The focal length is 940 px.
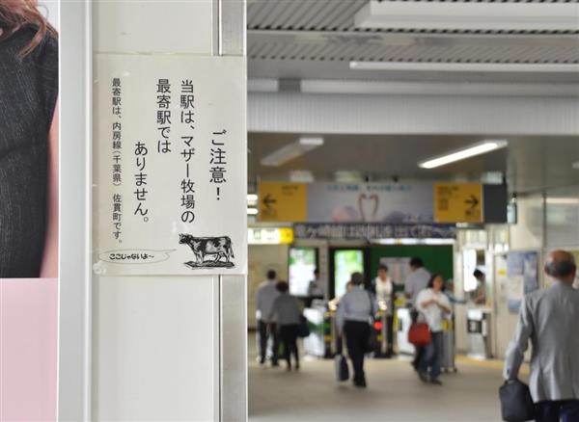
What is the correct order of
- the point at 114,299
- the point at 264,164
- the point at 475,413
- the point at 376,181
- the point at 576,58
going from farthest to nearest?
the point at 376,181, the point at 264,164, the point at 475,413, the point at 576,58, the point at 114,299

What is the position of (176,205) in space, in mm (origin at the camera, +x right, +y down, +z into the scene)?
(-296, -14, 2443)

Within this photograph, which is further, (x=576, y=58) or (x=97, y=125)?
(x=576, y=58)

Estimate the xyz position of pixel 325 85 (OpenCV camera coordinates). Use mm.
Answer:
(348, -1211, 8992)

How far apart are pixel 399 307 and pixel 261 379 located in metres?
4.52

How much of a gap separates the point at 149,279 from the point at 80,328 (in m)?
0.21

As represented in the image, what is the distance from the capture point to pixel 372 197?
1450cm

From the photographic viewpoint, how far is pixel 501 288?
17.6 meters

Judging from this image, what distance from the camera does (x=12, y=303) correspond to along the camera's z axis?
2.43m

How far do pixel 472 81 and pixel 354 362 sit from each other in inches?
209

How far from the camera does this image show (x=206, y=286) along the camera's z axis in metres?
2.43

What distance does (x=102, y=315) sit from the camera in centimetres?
241

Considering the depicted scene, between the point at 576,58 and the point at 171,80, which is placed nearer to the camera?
the point at 171,80

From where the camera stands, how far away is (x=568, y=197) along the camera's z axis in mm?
15945

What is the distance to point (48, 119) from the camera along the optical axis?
2492 mm

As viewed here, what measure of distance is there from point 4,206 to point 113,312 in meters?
0.41

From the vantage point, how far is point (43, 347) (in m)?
2.42

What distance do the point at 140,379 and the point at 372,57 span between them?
19.5ft

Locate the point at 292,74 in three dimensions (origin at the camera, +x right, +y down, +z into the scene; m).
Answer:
(0.03, -1.28, 8.75)

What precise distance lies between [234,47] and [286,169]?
11154mm

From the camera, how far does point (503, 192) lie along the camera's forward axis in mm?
15172

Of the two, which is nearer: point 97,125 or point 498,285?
point 97,125

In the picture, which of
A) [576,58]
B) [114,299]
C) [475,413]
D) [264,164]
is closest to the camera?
[114,299]
